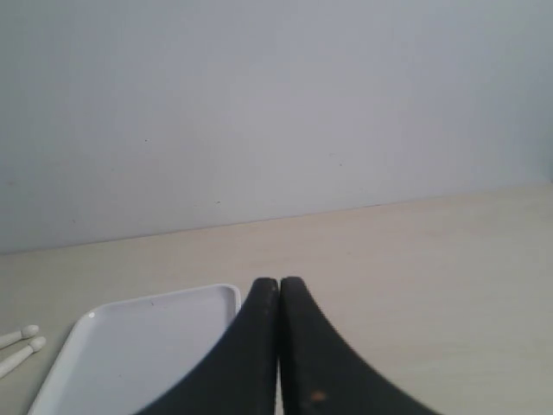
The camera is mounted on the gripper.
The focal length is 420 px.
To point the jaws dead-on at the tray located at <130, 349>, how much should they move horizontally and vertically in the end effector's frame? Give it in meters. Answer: left by 0.15m, then down by 0.24m
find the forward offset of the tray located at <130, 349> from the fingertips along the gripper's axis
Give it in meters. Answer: 0.26m
